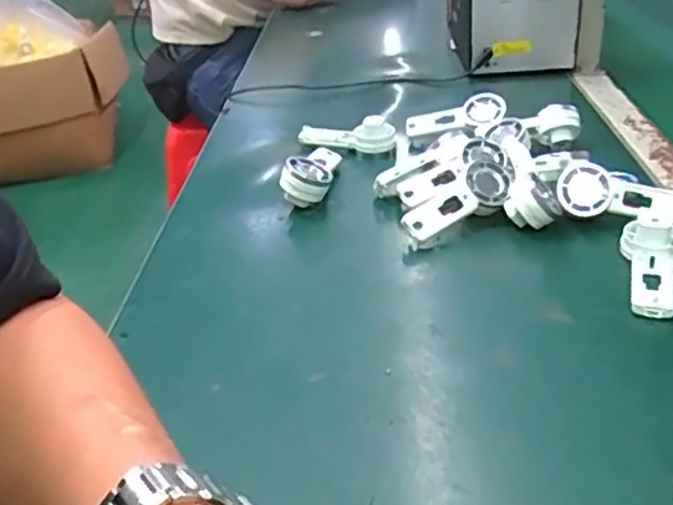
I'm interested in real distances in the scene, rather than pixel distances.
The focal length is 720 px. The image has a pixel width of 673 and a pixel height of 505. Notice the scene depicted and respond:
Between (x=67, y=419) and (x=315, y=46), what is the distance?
3.443 ft

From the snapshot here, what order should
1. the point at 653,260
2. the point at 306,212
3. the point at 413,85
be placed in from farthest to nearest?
the point at 413,85 → the point at 306,212 → the point at 653,260

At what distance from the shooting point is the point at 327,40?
4.073 feet

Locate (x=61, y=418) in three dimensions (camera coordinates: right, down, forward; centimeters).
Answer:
(-11.0, 6.6, 29.4)

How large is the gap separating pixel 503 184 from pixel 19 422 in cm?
36.7

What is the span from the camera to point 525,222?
0.515m

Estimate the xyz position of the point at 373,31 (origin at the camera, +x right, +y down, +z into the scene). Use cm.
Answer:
(6.8, -40.2, 128.7)

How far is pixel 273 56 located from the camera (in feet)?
4.229

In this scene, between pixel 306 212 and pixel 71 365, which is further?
pixel 306 212

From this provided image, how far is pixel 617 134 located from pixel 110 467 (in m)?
0.575

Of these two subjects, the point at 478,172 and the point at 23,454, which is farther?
the point at 478,172

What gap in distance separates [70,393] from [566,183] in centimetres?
37.3

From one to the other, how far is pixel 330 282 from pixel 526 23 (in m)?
0.461

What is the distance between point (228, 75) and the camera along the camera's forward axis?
1387 mm

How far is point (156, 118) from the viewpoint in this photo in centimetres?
268.6

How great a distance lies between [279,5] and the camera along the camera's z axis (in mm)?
1253

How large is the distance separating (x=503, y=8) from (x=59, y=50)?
187.7 cm

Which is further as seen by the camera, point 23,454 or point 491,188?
point 491,188

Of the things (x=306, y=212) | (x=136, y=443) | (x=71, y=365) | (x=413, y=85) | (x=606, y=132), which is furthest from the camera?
(x=413, y=85)

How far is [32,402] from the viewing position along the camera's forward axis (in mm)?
303

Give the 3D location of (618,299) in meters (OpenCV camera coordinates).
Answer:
(0.177, 0.029, 0.444)

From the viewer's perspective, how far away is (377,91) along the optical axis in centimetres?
84.6

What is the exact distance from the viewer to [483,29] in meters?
0.831
